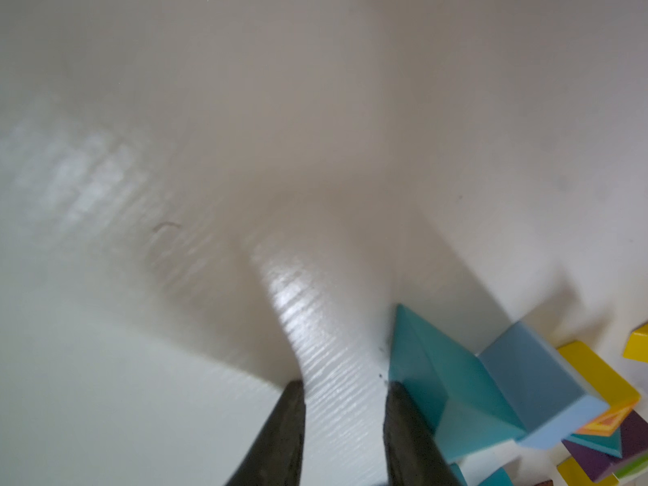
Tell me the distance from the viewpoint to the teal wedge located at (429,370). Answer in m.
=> 0.075
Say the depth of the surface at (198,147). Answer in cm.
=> 5.2
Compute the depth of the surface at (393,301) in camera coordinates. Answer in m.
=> 0.084
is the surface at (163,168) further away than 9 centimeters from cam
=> no
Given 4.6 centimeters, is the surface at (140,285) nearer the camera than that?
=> no
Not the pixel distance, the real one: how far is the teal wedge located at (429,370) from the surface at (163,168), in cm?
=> 7.9
